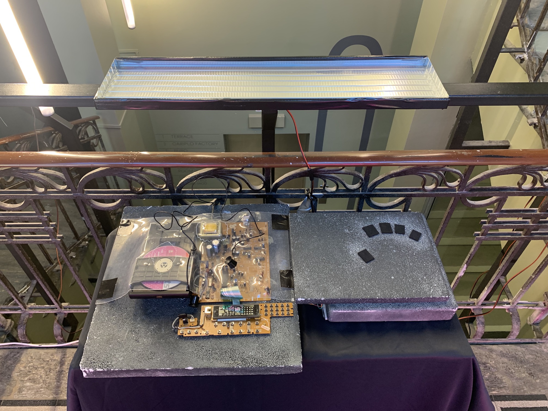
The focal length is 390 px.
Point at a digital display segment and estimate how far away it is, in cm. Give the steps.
Location: (235, 311)
Edges: (212, 313), (259, 310)
Size in pixels = √((259 - 212)² + (313 - 310)²) = 47 px
True size ≈ 10.7 cm
Distance = focal length × true size / size in pixels = 390 × 10.7 / 47 = 88.8 cm
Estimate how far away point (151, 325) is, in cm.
88.9
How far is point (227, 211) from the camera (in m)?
1.087
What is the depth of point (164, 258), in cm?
94.0
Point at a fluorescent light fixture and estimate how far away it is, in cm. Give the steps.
Location: (270, 83)
Edges: (100, 86), (440, 83)
Size in pixels = √((440 - 100)² + (86 - 83)²) = 340 px
True size ≈ 80.3 cm
Distance = focal length × true size / size in pixels = 390 × 80.3 / 340 = 92.1 cm
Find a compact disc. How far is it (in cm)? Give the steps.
Location: (166, 252)
Edges: (142, 256), (186, 251)
Size in pixels = √((186 - 142)² + (256 - 251)²) = 44 px
True size ≈ 11.0 cm
Distance = focal length × true size / size in pixels = 390 × 11.0 / 44 = 97.5 cm
